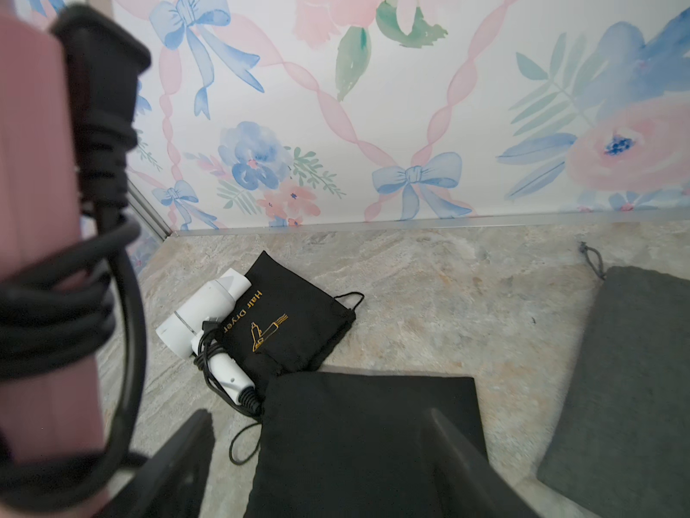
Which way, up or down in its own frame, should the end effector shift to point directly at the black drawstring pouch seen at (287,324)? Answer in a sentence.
To aim directly at the black drawstring pouch seen at (287,324), the end effector must shift, in its own frame, down.
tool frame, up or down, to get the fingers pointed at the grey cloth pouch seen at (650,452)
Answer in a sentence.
In the tool frame, pointing straight at the grey cloth pouch seen at (650,452) requires the gripper to move down.
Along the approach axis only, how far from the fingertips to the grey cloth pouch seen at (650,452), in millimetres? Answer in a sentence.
Along the tool axis, the grey cloth pouch seen at (650,452) sits beyond the tool tip by 98 mm.
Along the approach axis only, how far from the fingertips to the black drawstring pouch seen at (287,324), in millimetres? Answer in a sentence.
Along the tool axis, the black drawstring pouch seen at (287,324) sits beyond the tool tip by 321 mm.
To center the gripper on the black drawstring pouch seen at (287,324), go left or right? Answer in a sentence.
The lateral correction needed for the black drawstring pouch seen at (287,324) is to the left.
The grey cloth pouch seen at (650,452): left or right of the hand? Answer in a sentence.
To grasp the grey cloth pouch seen at (650,452), the jaws have to slide right.
